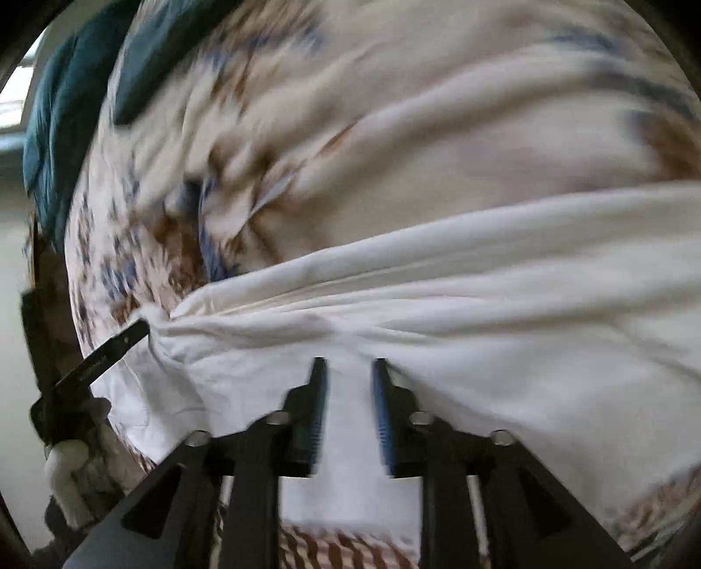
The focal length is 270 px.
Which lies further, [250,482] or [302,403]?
[302,403]

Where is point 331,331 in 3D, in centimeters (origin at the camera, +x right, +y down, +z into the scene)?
(-1.0, 1.8, 13.6)

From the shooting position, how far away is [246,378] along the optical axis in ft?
0.53

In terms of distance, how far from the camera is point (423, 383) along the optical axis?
11.4 centimetres

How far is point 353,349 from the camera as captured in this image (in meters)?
0.13

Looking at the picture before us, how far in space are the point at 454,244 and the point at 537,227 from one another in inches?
1.49

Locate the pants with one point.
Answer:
[482,306]

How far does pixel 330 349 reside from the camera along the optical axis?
5.38 inches

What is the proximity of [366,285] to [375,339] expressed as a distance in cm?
2.6

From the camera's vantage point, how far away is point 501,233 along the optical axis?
9.5cm

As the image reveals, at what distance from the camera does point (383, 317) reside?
12.5 cm

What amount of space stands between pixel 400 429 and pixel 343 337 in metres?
0.06

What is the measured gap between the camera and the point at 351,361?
5.17 inches

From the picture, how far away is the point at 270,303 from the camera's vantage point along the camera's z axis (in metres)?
0.15

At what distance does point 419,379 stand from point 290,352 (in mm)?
74

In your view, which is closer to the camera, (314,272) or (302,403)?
(302,403)

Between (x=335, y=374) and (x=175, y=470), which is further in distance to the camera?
(x=335, y=374)

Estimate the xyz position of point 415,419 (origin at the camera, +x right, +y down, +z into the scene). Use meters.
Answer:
(0.021, 0.040, 0.080)
